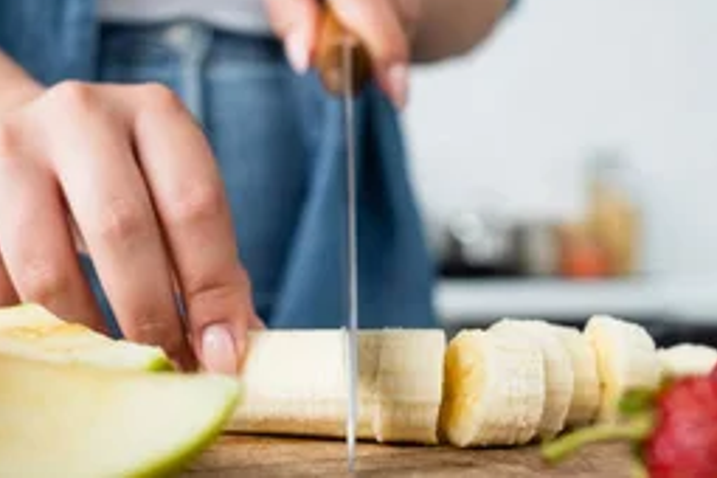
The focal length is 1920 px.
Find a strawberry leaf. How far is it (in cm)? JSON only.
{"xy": [600, 434], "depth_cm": 40.7}
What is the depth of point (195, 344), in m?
0.57
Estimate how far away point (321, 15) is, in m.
0.67
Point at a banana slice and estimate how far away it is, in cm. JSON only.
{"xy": [321, 386], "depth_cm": 54.0}
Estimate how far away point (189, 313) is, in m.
0.57
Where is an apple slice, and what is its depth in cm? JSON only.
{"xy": [46, 338], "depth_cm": 48.9}
